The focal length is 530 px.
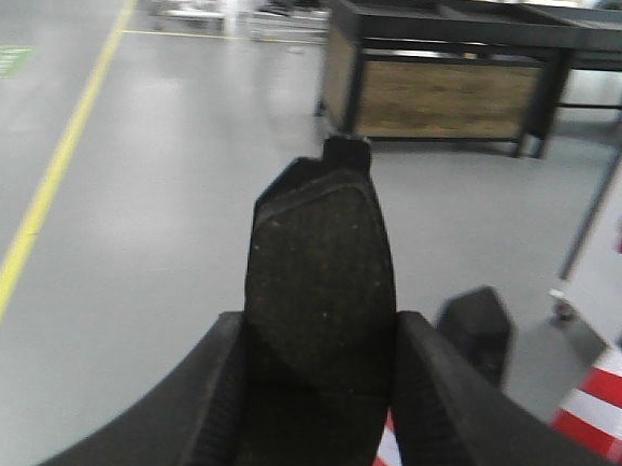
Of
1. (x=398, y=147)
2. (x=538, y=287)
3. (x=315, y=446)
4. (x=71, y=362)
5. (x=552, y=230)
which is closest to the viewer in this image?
(x=315, y=446)

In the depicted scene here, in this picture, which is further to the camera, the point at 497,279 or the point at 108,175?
the point at 108,175

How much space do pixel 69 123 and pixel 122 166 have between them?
60.4 centimetres

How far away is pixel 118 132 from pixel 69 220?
2.863ft

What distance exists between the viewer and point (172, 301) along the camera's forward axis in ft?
5.668

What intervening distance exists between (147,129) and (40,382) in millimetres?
1747

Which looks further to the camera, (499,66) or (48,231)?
(499,66)

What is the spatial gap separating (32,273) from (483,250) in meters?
1.677

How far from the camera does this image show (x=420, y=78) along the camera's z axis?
2655mm

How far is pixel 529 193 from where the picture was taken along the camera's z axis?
2664 millimetres

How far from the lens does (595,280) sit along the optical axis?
1635 millimetres

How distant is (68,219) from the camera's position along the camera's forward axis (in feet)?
6.823

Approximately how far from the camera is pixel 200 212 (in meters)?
2.210

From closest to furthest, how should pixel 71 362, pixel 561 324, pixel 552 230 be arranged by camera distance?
pixel 71 362, pixel 561 324, pixel 552 230

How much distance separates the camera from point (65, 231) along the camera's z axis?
6.570 feet

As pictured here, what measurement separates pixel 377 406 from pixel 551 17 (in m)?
3.080

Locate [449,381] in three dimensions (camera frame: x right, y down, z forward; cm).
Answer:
(2.3, 2.4, 8.8)

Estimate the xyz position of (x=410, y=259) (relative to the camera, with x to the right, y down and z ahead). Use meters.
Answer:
(0.391, 0.106, 2.082)

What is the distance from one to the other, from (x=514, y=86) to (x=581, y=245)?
1384mm

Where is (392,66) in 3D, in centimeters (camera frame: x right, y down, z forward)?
(40.0, -82.1, 259.0)

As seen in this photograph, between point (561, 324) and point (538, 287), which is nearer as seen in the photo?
point (561, 324)

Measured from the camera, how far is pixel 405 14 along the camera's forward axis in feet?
8.370

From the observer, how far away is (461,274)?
6.656 feet
